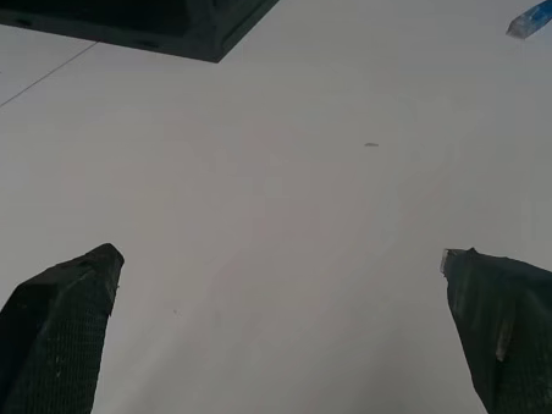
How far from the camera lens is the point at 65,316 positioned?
72 mm

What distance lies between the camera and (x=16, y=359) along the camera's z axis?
59 millimetres

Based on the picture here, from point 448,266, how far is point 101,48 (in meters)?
0.32

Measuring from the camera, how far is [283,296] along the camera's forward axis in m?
0.18

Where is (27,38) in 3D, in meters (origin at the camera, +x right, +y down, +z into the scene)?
(-0.198, -0.135, 0.374)

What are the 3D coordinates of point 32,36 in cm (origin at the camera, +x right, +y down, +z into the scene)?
(-19.5, -13.8, 37.7)

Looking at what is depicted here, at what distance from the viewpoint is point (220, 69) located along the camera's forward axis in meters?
0.31

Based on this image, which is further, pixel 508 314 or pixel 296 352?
pixel 296 352

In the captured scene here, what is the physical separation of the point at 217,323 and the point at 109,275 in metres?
0.09

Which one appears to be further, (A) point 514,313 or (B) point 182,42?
(B) point 182,42

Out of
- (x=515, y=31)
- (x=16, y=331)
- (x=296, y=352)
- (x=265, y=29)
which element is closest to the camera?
(x=16, y=331)

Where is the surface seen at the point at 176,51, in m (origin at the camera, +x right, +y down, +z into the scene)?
(-0.067, -0.104, 0.322)

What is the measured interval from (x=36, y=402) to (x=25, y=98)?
0.30m

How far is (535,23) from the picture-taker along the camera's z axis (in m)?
0.29

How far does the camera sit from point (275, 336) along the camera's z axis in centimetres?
16.5

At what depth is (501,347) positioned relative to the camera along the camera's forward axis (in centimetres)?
8.0

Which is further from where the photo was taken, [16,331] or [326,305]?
[326,305]

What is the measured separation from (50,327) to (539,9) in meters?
0.32

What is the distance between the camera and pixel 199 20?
29.6cm

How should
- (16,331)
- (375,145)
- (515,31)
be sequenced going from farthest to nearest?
(515,31) → (375,145) → (16,331)

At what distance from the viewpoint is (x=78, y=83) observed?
1.035ft

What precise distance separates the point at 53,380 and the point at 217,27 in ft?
0.89

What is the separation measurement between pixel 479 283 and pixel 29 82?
33.1 centimetres
